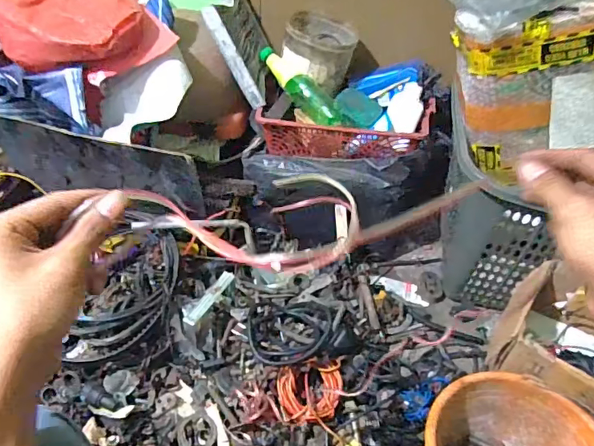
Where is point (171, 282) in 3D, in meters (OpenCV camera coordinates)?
(-0.222, 0.106, 0.852)

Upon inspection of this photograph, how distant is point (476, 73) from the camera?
2.512ft

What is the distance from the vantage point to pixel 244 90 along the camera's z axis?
3.063ft

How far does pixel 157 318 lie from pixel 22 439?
1.801ft

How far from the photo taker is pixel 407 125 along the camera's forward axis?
93.8 centimetres

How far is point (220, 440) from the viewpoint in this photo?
2.436 ft

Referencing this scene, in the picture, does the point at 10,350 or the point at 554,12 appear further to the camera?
the point at 554,12

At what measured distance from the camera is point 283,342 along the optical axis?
877 mm

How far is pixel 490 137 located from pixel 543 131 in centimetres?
8.1

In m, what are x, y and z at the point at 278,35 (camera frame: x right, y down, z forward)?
(-0.041, -0.399, 1.054)

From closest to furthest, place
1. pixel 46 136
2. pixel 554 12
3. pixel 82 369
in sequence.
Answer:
pixel 554 12, pixel 82 369, pixel 46 136

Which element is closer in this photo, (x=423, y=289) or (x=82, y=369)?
(x=82, y=369)

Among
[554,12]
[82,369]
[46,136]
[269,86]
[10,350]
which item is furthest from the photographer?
[269,86]

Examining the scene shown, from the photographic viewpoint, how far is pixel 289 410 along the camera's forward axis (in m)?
0.78

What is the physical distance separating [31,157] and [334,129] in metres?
0.59

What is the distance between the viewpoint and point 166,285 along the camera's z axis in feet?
2.72

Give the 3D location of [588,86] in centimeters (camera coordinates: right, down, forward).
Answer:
(43.6, -20.4, 74.7)

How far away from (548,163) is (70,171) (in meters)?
0.82

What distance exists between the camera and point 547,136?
0.81 meters

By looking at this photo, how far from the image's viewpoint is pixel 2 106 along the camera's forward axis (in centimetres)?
84.5

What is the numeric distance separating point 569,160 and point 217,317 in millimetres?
647

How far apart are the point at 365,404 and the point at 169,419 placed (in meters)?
0.33

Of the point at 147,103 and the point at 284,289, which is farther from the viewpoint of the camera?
the point at 284,289
